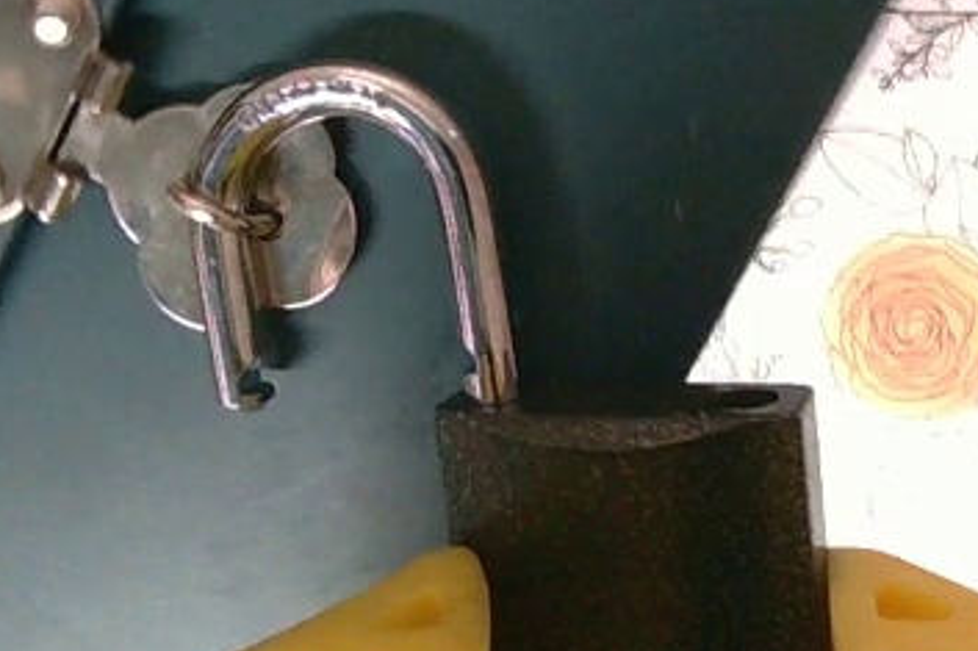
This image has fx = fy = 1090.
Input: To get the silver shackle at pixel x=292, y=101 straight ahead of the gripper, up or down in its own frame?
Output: up
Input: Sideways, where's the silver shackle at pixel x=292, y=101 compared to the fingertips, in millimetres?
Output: 30 mm left
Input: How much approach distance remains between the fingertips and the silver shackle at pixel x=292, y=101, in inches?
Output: approximately 0.5 in
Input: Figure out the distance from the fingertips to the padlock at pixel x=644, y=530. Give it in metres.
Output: approximately 0.014 m
